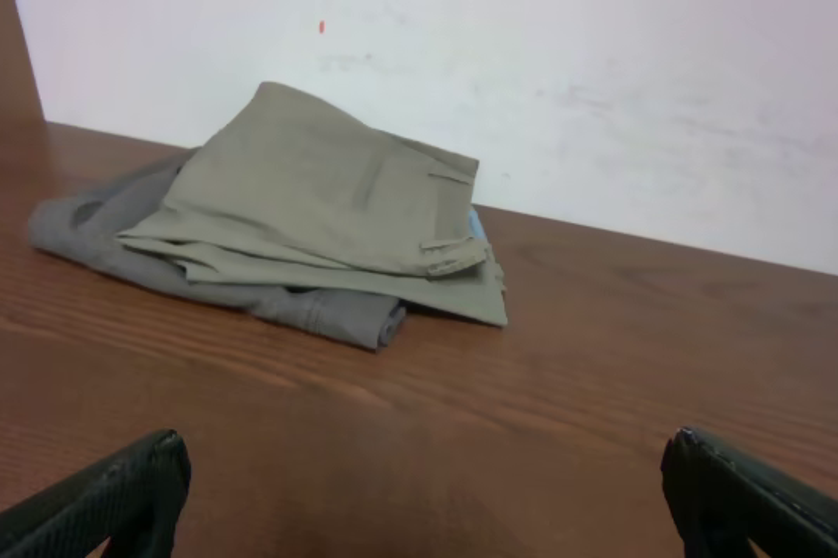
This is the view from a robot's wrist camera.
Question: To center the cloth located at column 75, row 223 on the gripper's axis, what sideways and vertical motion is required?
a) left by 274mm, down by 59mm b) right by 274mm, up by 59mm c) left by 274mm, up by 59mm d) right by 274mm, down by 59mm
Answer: a

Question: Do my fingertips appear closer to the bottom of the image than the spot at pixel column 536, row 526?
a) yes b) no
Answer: b

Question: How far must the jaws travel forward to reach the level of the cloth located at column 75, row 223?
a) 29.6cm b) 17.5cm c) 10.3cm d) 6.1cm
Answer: a

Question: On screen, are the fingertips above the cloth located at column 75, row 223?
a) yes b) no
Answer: b

